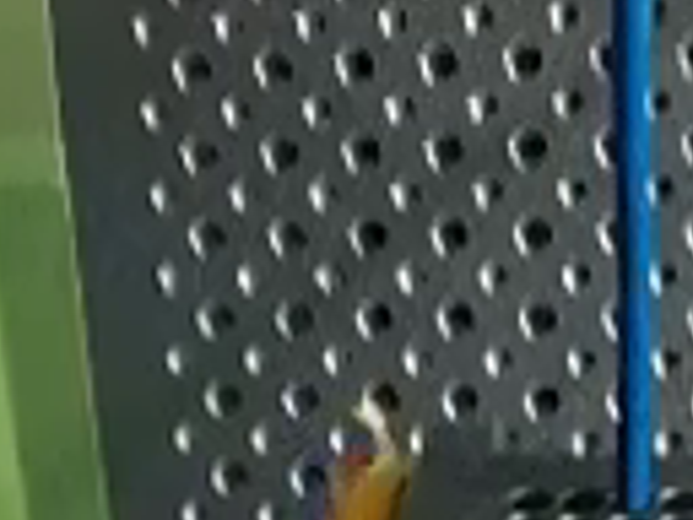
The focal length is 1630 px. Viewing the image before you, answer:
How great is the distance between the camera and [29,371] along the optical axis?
0.425 m

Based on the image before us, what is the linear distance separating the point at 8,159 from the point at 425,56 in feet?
0.356

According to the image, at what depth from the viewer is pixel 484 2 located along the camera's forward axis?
366 mm

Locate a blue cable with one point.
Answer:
(641, 62)

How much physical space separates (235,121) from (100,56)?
0.035 m

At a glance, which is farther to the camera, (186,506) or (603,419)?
(186,506)

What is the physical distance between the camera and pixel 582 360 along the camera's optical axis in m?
0.375

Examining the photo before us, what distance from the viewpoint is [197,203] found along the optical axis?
1.314ft

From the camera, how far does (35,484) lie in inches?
16.97

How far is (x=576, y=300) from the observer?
370 millimetres

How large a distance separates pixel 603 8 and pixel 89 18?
123mm

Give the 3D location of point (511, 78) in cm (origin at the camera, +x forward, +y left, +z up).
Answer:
(36.7, -3.7, 4.1)

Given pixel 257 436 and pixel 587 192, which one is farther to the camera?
pixel 257 436

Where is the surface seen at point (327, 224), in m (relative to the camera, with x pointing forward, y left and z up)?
(0.389, 0.004, 0.008)

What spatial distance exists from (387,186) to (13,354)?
108 millimetres

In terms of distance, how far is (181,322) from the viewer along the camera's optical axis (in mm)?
408

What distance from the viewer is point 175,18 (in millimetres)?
394
